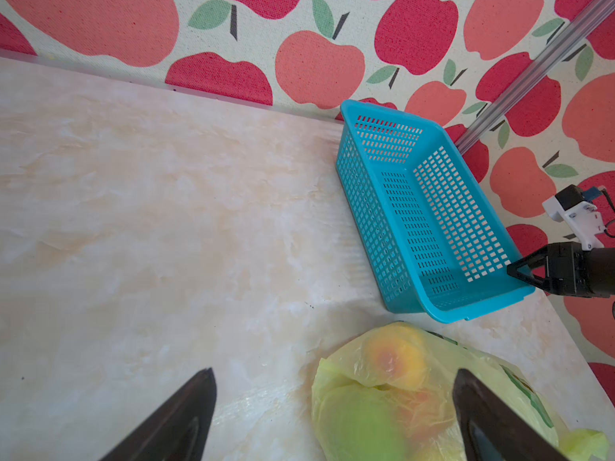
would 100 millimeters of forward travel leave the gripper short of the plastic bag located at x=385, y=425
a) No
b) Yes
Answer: a
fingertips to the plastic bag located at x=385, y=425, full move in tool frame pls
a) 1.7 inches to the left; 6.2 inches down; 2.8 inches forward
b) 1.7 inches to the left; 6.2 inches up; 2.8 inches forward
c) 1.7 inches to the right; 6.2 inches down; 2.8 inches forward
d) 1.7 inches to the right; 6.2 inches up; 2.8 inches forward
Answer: c
